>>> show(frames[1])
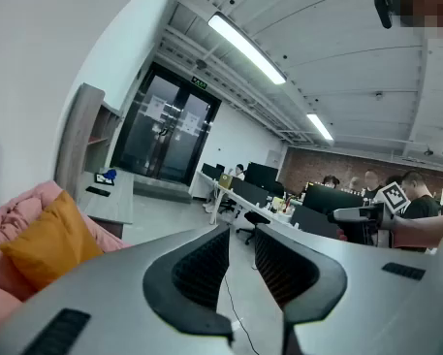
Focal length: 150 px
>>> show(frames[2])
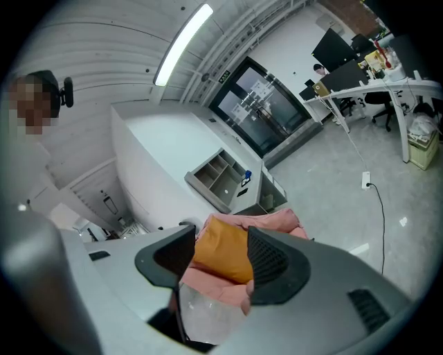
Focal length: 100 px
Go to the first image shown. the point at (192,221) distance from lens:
2.67 metres
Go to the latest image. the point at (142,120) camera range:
1.13 metres
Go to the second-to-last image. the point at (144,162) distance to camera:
3.14 metres
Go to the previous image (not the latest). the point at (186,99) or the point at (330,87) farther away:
the point at (186,99)
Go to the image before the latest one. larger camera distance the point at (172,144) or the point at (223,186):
the point at (172,144)
